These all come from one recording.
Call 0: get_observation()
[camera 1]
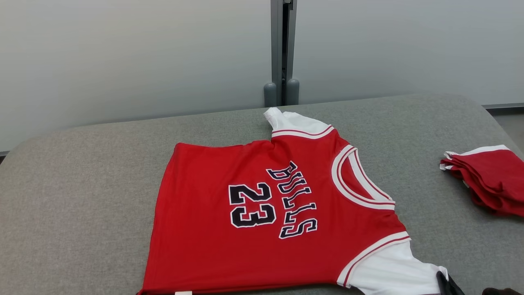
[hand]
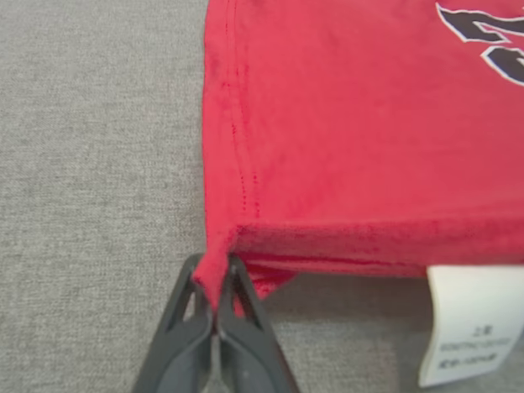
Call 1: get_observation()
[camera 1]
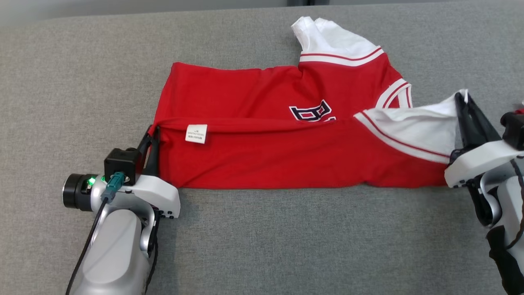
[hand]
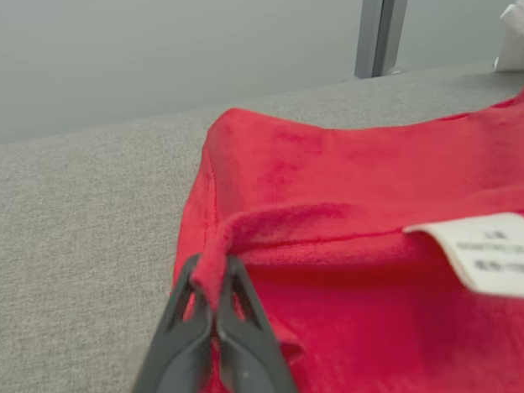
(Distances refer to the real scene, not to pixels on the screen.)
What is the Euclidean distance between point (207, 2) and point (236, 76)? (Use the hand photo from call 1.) roughly 9.7 cm
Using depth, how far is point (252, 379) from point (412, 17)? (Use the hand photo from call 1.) roughly 60.5 cm
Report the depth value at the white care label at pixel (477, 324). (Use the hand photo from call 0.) roughly 10.3 cm
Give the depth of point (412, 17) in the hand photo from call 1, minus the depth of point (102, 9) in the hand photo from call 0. 32.0 cm
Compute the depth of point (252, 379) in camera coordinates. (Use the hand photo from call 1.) roughly 6.8 cm
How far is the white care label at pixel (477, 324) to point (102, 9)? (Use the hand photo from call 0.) roughly 25.9 cm
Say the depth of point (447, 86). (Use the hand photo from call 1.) roughly 28.8 cm
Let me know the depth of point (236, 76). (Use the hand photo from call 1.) roughly 53.8 cm
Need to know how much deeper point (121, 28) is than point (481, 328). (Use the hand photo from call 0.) roughly 12.9 cm
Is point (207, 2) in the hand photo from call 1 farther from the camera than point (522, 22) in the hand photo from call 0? yes
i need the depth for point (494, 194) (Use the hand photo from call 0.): roughly 15.0 cm
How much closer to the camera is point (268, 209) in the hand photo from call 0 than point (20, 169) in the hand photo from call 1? 11.1 cm
